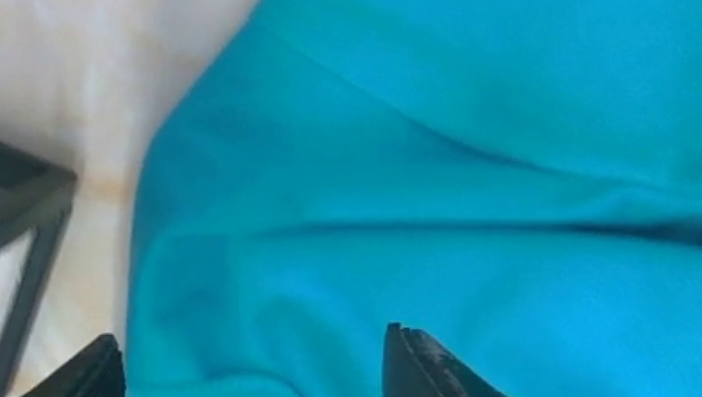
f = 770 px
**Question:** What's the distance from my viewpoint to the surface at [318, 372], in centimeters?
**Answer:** ~23.1 cm

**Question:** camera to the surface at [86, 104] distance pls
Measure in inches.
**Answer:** ~8.8 in

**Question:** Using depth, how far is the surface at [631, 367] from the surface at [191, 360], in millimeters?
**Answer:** ~130 mm

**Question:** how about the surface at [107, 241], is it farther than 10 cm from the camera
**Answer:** Yes

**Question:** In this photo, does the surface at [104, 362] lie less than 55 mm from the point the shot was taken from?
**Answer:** No

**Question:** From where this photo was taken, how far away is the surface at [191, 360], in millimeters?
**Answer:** ~225 mm

